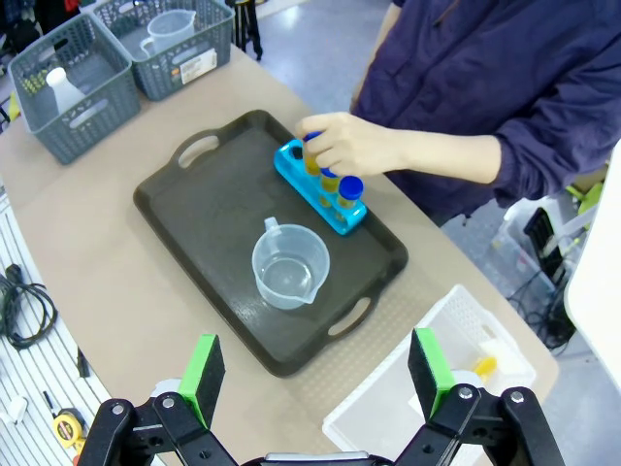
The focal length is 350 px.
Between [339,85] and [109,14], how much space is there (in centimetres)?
147.9

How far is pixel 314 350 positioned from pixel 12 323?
0.660m

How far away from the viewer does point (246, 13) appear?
137.1cm

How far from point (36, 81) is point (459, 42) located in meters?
0.890

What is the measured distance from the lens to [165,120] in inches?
24.46

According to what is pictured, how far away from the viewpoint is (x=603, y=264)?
64.8 centimetres

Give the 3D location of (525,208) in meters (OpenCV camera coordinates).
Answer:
(1.184, -0.173, 1.698)

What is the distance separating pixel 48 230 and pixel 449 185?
29.77 inches

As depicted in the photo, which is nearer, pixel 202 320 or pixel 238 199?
pixel 202 320

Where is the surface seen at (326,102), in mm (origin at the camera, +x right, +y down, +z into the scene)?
(85, -754, 1842)

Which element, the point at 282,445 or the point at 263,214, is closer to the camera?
the point at 282,445

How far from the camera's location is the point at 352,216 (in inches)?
20.76

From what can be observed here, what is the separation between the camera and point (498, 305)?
1.846ft

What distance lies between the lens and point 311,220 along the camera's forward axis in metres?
0.575

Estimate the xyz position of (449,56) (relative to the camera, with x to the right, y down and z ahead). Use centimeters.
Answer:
(21.8, -28.7, 47.4)

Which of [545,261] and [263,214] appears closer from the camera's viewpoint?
[263,214]

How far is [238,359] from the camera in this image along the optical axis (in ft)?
1.610

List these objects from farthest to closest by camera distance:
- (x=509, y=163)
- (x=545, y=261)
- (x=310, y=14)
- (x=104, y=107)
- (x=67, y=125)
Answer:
(x=310, y=14), (x=545, y=261), (x=104, y=107), (x=67, y=125), (x=509, y=163)

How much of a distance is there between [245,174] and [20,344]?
603mm

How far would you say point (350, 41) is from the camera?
207.0cm

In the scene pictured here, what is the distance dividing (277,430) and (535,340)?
47.8 centimetres

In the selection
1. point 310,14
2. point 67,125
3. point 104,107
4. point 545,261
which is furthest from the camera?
point 310,14

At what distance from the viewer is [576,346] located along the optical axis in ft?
4.822
